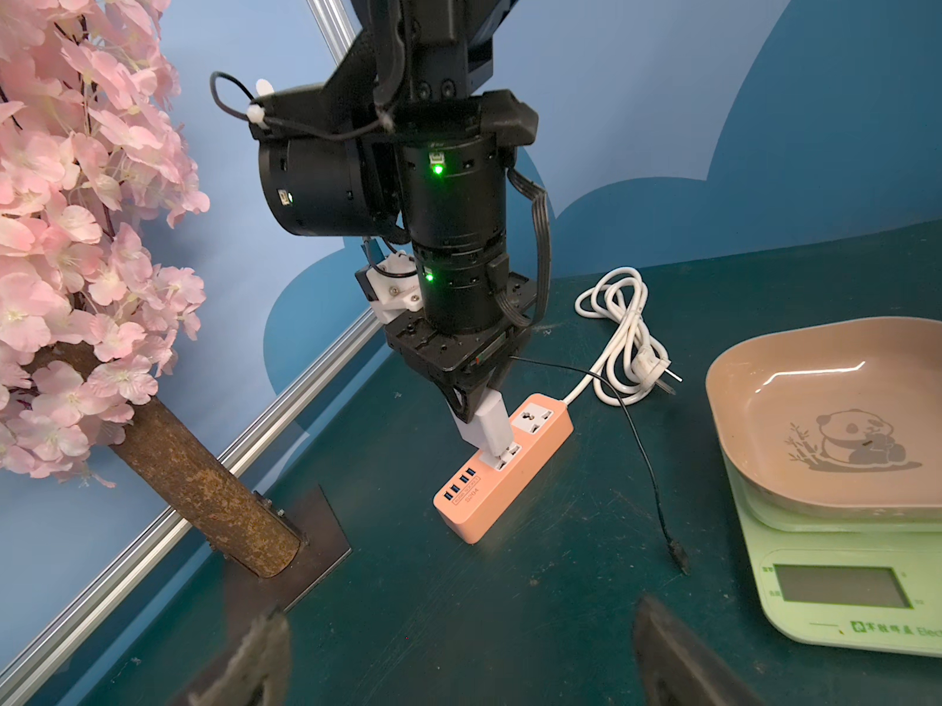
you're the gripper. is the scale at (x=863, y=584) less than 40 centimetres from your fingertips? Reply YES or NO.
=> YES
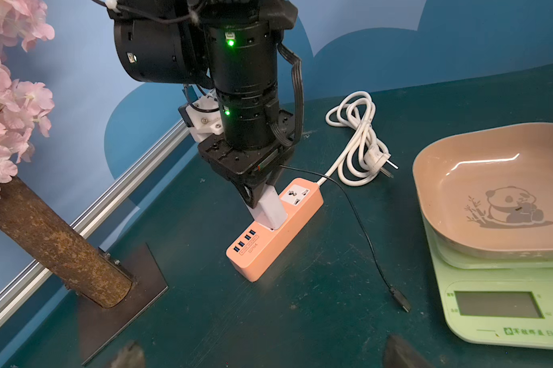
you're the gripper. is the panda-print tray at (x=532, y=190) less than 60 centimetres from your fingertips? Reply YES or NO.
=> YES
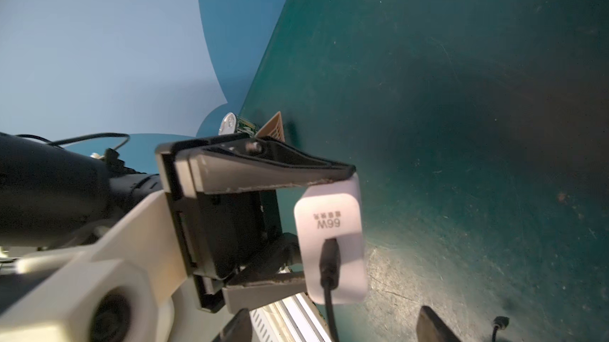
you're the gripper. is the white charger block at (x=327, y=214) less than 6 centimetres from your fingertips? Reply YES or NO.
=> YES
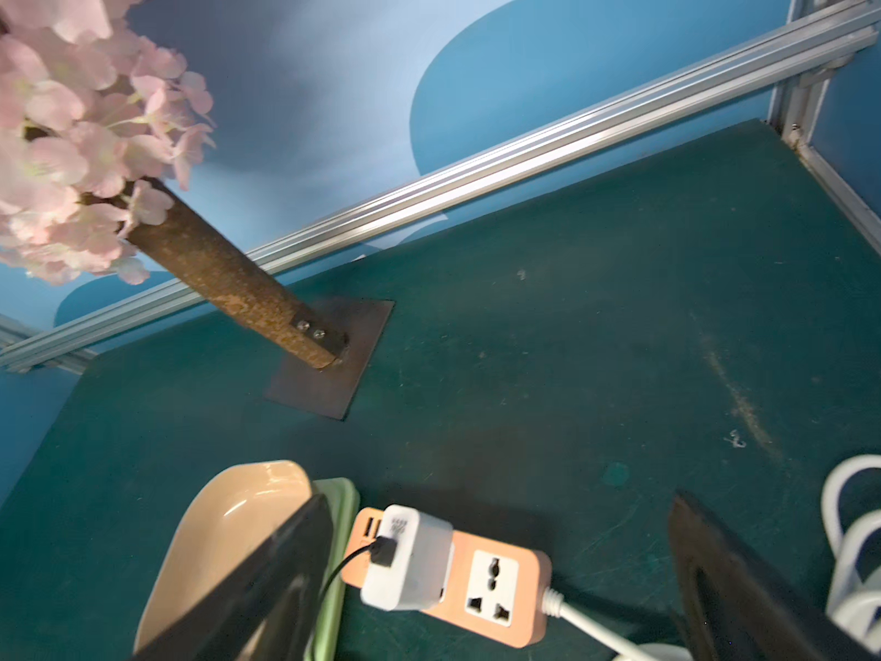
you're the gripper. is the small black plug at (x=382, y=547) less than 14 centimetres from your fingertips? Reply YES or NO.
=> NO
